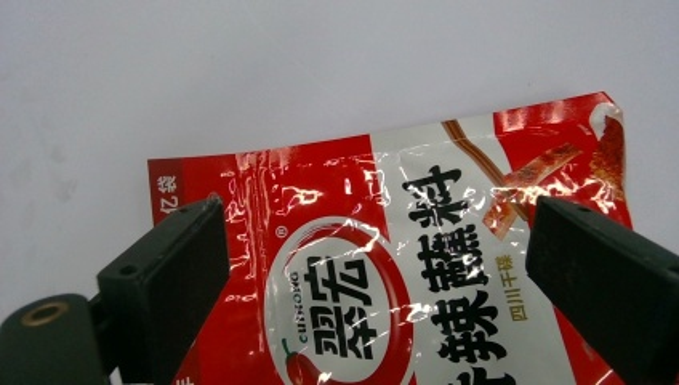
Operator: Which of the surface at [152, 50] and the surface at [423, 273] is the camera farther from?
Robot: The surface at [152, 50] is the more distant one.
Operator: Estimate the distance that separates the surface at [442, 198] and the red snack pouch seen at [415, 265].
Robot: 0.033 metres or so.
Operator: Compared with the red snack pouch seen at [415, 265], is the surface at [146, 342] closer to the camera?
Robot: yes
Operator: Give an estimate of the distance between the surface at [152, 50] and the surface at [423, 273].
Robot: The distance is about 0.197 metres.
Operator: How far apart are the surface at [165, 24] and the surface at [604, 149] in real space, point to point?
Robot: I get 0.241 metres.
Operator: Which is nearest the camera out of the surface at [165, 24] and the surface at [229, 337]?
Robot: The surface at [229, 337], I think.
Operator: Report the depth value at the surface at [604, 149].
Robot: Roughly 0.146 metres from the viewpoint.
Operator: depth from camera for the surface at [442, 198]
Robot: I'd say 0.157 metres.
